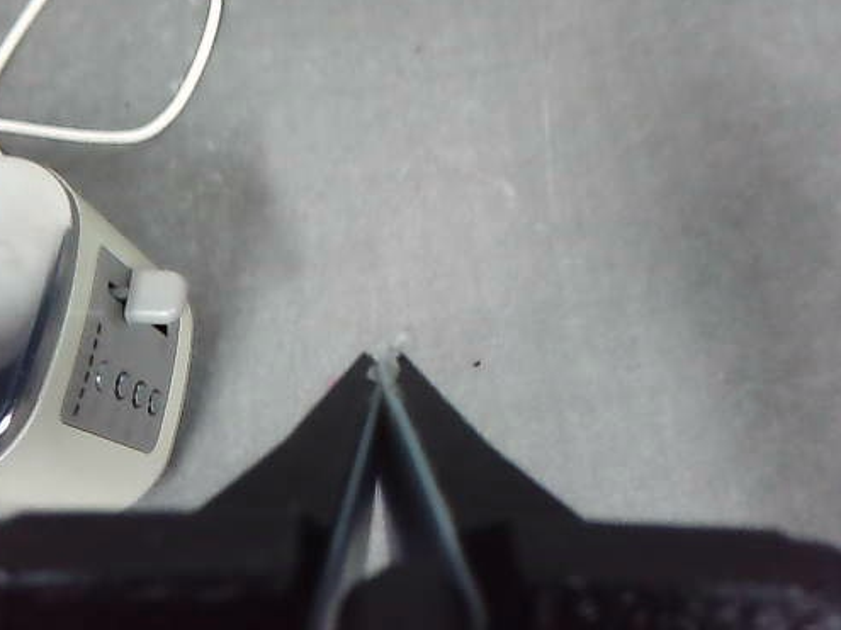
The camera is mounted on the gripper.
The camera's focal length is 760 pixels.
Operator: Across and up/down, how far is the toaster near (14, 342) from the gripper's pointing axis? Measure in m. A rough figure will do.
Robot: left by 0.15 m and down by 0.09 m
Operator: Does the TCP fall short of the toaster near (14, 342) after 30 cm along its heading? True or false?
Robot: false
